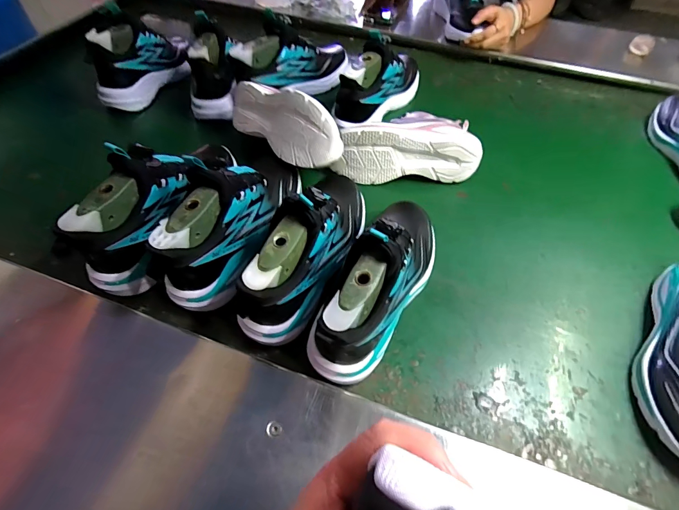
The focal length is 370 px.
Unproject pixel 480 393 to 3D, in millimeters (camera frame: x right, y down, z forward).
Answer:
(157, 154, 413)

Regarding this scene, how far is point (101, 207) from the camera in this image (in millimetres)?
401

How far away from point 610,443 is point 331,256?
35.5cm

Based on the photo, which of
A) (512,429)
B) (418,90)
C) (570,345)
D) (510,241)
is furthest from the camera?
(418,90)

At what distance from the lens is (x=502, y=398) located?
410mm

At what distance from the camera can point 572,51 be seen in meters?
0.824

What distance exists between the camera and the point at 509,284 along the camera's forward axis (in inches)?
20.12

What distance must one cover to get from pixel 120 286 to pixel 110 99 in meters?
0.415

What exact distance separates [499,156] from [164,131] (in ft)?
2.141

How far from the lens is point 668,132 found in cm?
63.6

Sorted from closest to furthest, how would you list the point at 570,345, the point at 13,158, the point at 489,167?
the point at 570,345 < the point at 489,167 < the point at 13,158

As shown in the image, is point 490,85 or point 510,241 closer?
point 510,241

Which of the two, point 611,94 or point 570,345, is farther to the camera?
point 611,94

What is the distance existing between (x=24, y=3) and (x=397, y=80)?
3.078ft

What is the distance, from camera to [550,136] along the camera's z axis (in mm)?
667

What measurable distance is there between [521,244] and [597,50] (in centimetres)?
58.2

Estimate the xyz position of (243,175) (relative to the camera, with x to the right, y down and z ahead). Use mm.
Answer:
(-121, -100, 467)

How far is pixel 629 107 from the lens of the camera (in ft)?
2.311

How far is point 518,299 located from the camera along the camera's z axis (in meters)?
0.497

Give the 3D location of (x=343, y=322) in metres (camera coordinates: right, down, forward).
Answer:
(0.003, 0.061, 0.330)

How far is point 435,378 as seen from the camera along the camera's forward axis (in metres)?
0.420

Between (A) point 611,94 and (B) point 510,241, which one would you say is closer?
(B) point 510,241

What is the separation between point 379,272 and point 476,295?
0.660 feet
